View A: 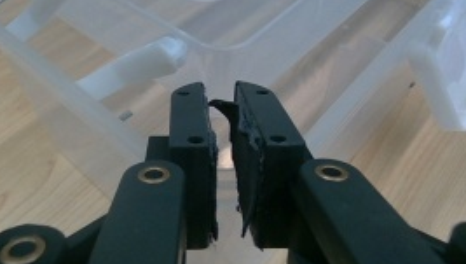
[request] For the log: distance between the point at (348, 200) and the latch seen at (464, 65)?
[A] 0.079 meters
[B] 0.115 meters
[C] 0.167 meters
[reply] C
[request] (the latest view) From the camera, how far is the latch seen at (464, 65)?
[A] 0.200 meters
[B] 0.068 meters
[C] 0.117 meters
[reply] A
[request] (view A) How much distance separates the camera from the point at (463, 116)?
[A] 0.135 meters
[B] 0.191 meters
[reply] B
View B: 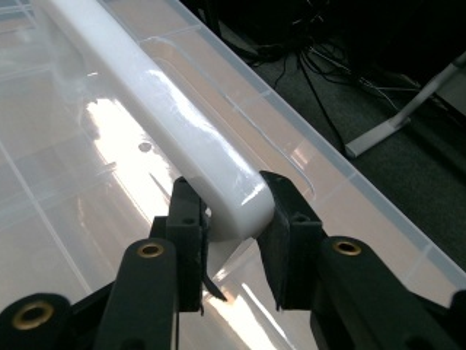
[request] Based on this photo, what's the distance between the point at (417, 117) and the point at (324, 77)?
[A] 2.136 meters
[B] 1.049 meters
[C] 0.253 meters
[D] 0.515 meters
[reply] D
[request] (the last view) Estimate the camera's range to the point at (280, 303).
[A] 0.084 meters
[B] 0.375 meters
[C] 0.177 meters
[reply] A
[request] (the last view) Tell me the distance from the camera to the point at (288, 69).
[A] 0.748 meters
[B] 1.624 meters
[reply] B
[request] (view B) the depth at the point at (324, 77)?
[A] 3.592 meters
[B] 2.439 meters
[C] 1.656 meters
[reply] C
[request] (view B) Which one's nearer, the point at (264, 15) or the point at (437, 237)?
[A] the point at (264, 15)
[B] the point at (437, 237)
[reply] B
